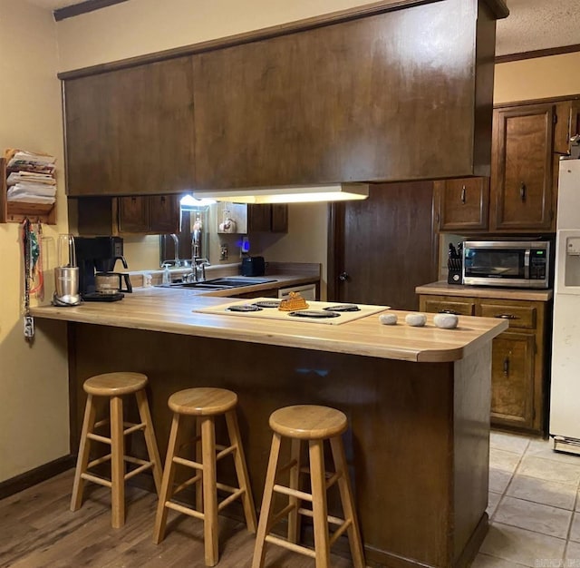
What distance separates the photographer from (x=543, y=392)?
3.58m

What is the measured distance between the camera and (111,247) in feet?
10.5

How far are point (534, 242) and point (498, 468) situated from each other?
1.50 meters

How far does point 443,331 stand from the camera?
6.91 feet

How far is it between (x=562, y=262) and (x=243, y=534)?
2.42 meters

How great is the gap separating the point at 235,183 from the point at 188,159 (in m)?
0.29

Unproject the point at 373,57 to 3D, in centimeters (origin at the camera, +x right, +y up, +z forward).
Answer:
(32, 87, 211)

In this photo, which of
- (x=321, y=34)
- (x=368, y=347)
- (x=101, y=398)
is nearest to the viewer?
(x=368, y=347)

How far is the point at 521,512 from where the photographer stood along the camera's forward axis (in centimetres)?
268

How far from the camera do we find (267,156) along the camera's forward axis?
2.38 metres

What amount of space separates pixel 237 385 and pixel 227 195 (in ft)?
2.92

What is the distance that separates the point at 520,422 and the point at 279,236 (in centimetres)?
275

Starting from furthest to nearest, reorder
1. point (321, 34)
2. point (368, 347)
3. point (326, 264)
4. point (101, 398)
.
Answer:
point (326, 264)
point (101, 398)
point (321, 34)
point (368, 347)

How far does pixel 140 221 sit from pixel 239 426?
5.04 feet

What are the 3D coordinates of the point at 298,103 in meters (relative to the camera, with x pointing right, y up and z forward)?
(0.04, 0.75, 2.28)

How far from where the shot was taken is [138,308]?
2.78 metres

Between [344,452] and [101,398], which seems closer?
[344,452]

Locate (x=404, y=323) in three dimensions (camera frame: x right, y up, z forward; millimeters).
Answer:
(478, -165, 2287)

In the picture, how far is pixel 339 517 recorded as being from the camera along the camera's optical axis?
229 centimetres

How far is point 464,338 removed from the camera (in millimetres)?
1964

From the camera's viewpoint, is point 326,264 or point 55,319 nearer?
point 55,319

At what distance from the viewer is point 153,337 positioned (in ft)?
9.18

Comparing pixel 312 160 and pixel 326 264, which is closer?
pixel 312 160
